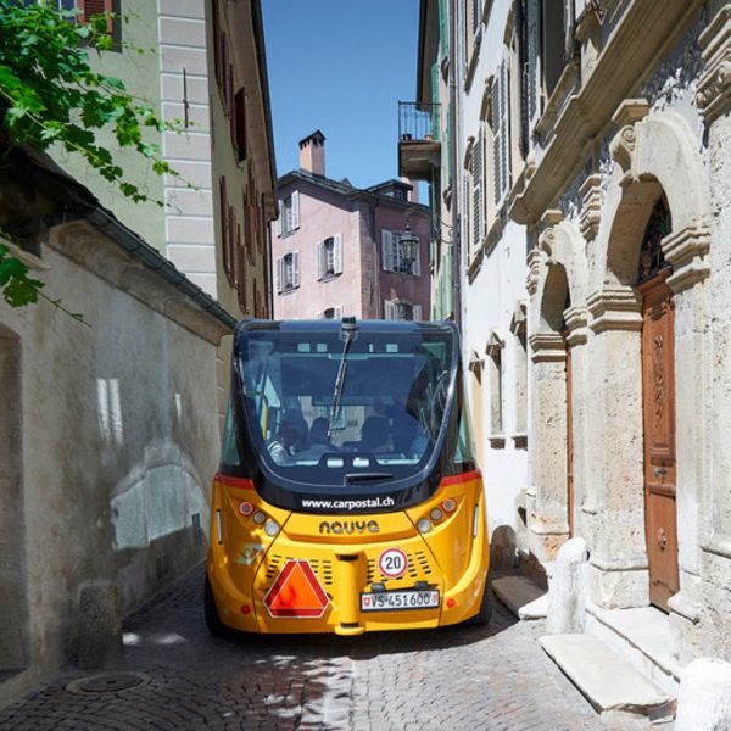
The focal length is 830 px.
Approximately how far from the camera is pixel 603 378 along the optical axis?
20.8ft

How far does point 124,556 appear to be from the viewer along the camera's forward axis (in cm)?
716

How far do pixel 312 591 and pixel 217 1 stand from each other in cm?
1177

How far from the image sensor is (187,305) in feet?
30.8

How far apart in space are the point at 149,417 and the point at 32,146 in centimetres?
397

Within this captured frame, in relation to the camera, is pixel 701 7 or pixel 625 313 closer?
pixel 701 7

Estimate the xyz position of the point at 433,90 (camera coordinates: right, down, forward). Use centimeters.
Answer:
(190, -772, 2331)

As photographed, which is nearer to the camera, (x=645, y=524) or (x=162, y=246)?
(x=645, y=524)

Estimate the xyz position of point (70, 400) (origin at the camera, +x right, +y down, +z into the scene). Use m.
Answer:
(-2.13, 0.25, 5.99)

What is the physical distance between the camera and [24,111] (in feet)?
10.6

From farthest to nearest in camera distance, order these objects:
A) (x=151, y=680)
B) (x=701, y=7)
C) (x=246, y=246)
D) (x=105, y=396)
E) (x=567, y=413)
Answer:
(x=246, y=246), (x=567, y=413), (x=105, y=396), (x=151, y=680), (x=701, y=7)

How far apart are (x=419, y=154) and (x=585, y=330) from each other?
16.3 metres

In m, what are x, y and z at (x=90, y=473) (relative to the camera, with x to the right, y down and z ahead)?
(-2.10, 0.83, 6.36)

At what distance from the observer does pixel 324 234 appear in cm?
3350

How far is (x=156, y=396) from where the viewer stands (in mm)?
8555

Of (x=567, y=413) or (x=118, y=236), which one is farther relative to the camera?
(x=567, y=413)

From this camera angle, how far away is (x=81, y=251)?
6.18m

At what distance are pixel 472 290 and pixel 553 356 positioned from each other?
6770mm

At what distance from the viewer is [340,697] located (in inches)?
201

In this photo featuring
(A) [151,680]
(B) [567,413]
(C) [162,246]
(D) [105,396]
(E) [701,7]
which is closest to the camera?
(E) [701,7]

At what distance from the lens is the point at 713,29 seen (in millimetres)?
4285

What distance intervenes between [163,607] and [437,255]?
1647 cm

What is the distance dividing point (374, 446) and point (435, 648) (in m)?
1.58
